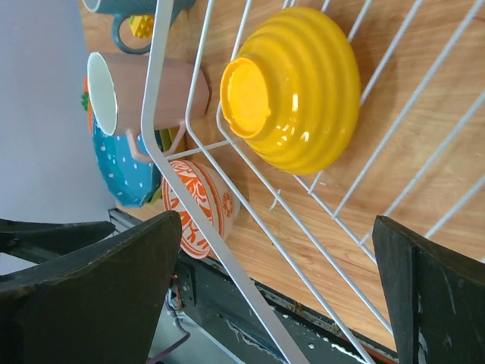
Is it wrong to say that the red-rimmed whitish cup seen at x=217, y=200 sits right of the pink mug from the camera's point of view?
=> no
Between the pink mug and the image centre, which has the larger pixel x-coordinate, the centre or the object?
=> the centre
